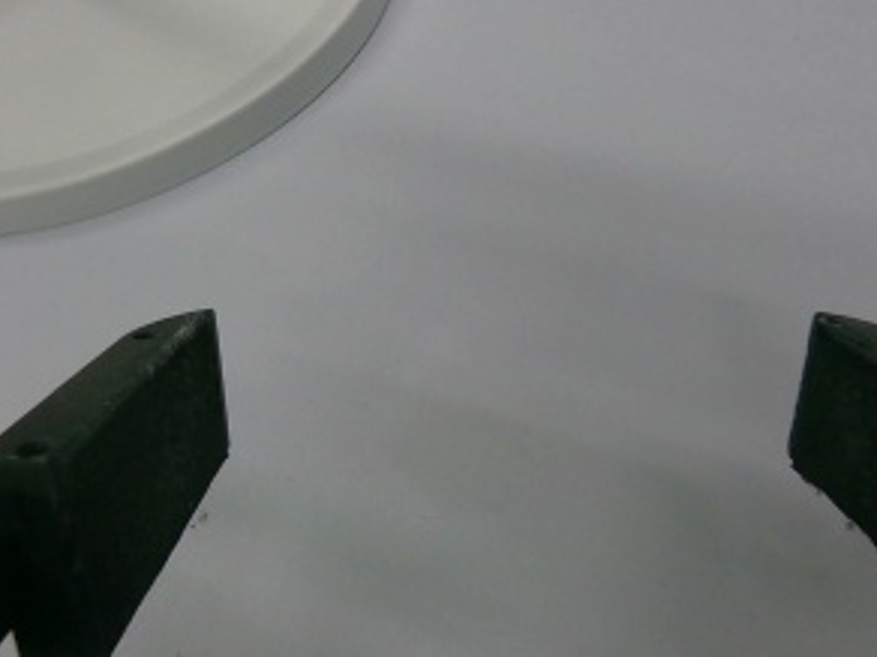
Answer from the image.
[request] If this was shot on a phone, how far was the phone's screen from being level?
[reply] 29°
